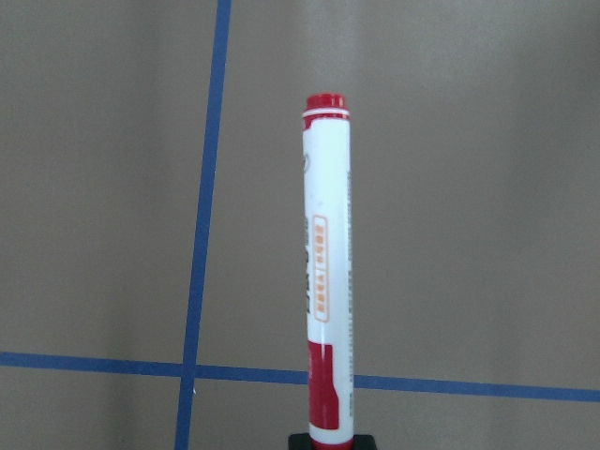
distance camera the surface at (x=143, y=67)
Roughly 31.6 centimeters
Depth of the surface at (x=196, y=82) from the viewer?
Roughly 32.0 centimeters
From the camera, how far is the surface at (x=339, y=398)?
Roughly 12.7 centimeters
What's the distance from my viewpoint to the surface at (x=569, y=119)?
Roughly 35.0 centimeters
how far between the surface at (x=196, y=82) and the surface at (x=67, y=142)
Roughly 10.3 centimeters
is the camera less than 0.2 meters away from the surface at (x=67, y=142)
Nope
